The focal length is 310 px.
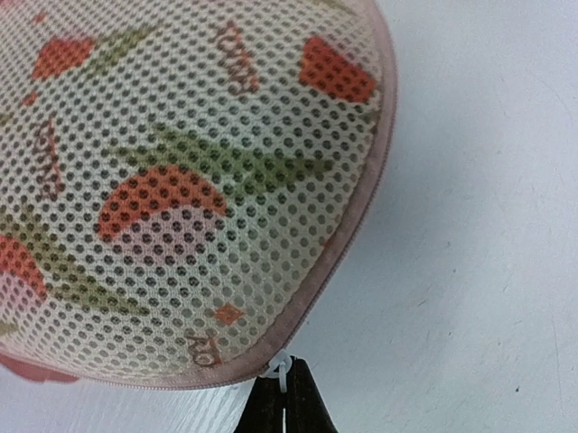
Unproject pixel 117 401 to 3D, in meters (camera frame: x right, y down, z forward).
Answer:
(-0.087, 0.097, 0.128)

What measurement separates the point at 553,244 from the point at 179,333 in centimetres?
18.8

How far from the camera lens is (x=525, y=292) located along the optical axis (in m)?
0.124

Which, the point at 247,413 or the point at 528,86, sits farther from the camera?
the point at 528,86

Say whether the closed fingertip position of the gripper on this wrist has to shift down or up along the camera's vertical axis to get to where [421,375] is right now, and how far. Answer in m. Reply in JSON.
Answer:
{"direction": "down", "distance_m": 0.023}

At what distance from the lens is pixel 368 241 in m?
0.132

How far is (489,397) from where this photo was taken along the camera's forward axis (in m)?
0.118

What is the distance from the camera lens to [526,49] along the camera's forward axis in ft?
0.463

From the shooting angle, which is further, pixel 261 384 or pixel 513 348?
pixel 513 348

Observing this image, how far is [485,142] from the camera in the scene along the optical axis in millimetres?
135

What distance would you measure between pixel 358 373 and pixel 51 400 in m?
0.179

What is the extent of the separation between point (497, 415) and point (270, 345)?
5.38 inches

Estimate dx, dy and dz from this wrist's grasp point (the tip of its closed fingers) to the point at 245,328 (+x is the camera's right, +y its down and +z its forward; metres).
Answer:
(-0.013, -0.014, 0.006)

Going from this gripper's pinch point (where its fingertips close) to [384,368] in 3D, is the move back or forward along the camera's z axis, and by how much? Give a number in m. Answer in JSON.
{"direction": "forward", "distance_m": 0.030}

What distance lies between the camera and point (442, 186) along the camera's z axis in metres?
0.133

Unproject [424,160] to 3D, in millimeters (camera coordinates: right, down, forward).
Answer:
(67, -27, 135)

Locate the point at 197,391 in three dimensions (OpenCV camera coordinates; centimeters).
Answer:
(-4.0, 8.2, 12.7)

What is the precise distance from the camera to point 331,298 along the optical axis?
0.130m

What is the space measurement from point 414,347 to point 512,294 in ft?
0.195

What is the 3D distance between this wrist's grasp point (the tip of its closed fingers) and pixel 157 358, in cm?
4.5

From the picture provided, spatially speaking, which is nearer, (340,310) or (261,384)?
(261,384)

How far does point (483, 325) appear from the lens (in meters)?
0.123

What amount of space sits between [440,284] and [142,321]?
0.125 m

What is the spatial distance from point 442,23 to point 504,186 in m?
0.103

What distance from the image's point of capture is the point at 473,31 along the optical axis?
0.144 meters
